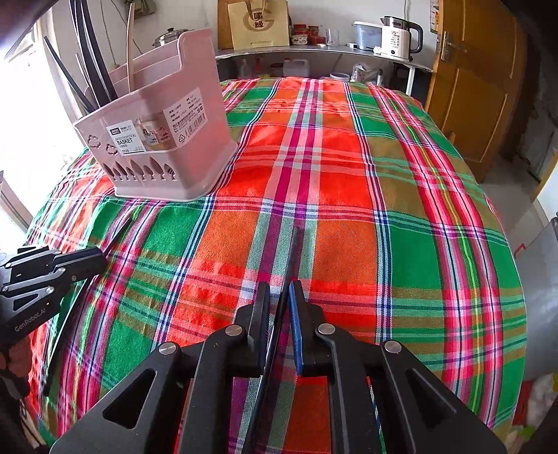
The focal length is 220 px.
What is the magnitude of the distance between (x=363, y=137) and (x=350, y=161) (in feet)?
0.19

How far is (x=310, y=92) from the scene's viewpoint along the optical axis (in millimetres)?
319

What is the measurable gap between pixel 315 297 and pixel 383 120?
26.8 cm

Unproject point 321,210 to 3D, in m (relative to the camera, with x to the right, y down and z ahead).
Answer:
(0.032, -0.018, 0.156)

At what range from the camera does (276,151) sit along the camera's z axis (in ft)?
0.68

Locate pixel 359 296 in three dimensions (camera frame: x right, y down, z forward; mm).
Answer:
(49, 37, 118)

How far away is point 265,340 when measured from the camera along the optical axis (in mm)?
78

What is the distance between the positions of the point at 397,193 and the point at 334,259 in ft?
0.28

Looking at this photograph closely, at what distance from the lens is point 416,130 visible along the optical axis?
0.747 feet

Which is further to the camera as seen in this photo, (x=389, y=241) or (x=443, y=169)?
(x=443, y=169)

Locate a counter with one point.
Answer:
(314,50)

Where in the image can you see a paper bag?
[258,24]

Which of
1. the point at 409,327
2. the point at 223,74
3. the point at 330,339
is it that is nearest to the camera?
the point at 330,339

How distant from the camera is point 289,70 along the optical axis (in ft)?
3.39

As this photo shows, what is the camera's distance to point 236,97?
0.32 metres

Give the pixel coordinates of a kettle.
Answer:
[398,35]

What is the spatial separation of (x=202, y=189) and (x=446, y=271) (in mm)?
208

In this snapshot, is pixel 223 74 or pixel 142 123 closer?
pixel 142 123

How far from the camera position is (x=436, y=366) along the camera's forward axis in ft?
0.28

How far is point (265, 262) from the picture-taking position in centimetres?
13.7

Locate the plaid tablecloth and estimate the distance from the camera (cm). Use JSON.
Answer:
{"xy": [348, 174], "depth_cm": 17.7}

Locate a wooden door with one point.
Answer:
[481, 87]
